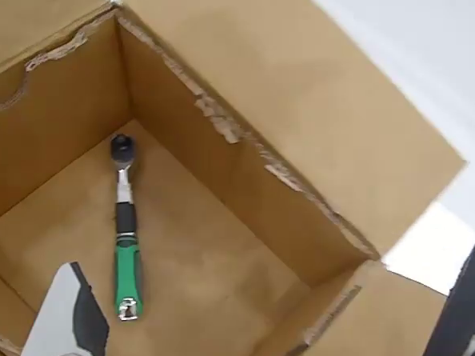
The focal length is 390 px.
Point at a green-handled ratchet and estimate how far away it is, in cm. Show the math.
Pixel: (122, 146)
Edges: (124, 134), (129, 320)
Apparent size = √((129 − 124)² + (320 − 134)²) = 186 px
True size ≈ 19.6 cm
Depth = focal length × true size ÷ apparent size = 390 × 19.6 ÷ 186 = 41.1 cm
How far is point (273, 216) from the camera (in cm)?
38.4
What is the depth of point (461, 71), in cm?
148.5
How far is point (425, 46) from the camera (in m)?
1.472
